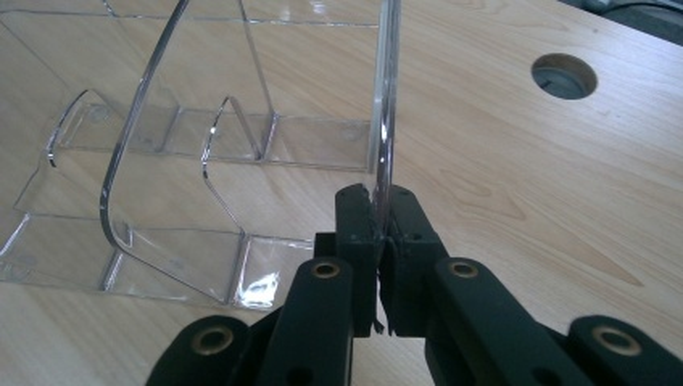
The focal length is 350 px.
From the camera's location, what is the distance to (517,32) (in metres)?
0.30

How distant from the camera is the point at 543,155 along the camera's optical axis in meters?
0.25

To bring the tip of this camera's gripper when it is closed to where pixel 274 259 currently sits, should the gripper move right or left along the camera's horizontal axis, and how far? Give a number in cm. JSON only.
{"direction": "left", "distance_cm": 5.0}

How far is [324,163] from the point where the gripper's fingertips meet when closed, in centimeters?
13.8

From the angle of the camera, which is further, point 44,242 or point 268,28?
point 268,28

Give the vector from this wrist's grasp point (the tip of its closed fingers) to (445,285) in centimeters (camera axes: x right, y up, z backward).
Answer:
(1.1, -1.1, 4.6)

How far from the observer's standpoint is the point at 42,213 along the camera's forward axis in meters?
0.24

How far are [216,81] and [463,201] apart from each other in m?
0.21

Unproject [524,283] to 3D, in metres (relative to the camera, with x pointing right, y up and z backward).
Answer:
(0.109, -0.054, -0.207)

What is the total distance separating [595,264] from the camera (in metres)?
0.21

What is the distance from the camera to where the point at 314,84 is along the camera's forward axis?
283 mm

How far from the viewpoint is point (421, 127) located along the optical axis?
260 mm

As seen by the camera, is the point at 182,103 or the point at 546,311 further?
the point at 182,103

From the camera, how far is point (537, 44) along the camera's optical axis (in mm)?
295

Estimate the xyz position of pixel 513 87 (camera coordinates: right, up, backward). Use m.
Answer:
(0.136, 0.083, -0.275)

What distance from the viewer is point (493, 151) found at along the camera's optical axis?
0.25 meters

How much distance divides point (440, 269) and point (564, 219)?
19.7 centimetres

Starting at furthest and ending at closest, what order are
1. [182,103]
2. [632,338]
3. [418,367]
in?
1. [182,103]
2. [418,367]
3. [632,338]

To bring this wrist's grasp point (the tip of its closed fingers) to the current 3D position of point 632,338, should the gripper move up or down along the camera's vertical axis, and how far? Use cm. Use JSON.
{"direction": "down", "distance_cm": 1.7}

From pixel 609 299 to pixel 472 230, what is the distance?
0.08 metres

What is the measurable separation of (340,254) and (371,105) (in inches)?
8.33

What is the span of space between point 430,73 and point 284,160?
140 mm

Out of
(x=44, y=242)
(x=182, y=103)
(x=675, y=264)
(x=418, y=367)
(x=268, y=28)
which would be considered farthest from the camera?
(x=268, y=28)

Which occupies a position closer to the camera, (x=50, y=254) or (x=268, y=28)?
(x=50, y=254)

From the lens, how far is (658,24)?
117.7cm

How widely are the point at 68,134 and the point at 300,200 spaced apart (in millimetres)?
194

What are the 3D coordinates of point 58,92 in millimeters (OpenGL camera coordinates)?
(-236, 84, -291)
